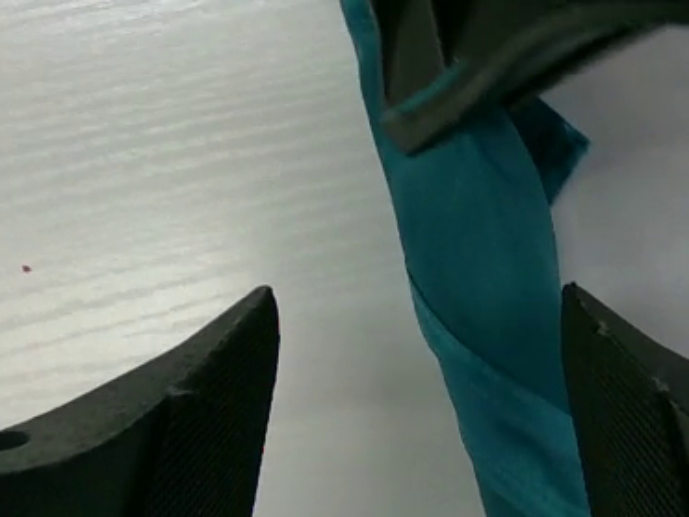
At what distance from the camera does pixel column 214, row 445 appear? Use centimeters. 10.9 cm
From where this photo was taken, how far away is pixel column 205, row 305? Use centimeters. 20.1 cm
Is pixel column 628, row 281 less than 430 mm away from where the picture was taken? Yes
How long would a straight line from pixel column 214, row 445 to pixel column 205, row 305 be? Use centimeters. 9.4 cm
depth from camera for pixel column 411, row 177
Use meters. 0.172 m
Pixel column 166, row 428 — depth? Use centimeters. 9.3 cm
